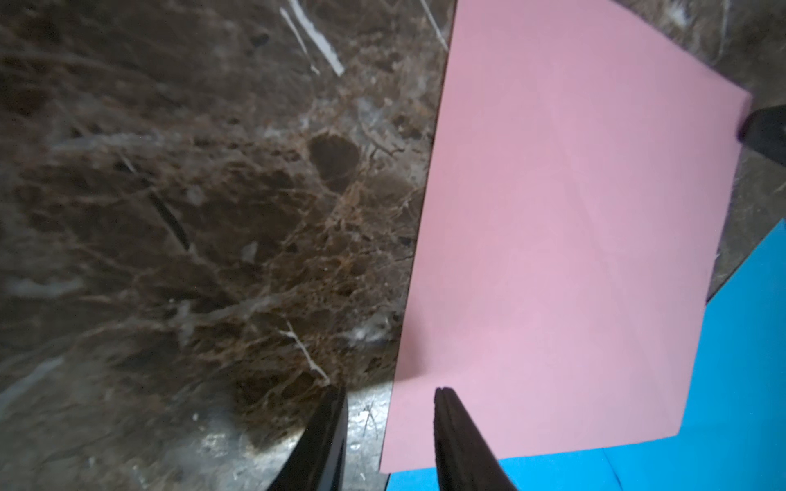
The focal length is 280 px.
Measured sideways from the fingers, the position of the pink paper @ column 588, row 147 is 8.5 centimeters right.
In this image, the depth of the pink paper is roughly 11.7 centimeters.
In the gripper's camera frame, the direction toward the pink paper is up.
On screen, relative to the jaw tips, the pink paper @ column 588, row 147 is higher.
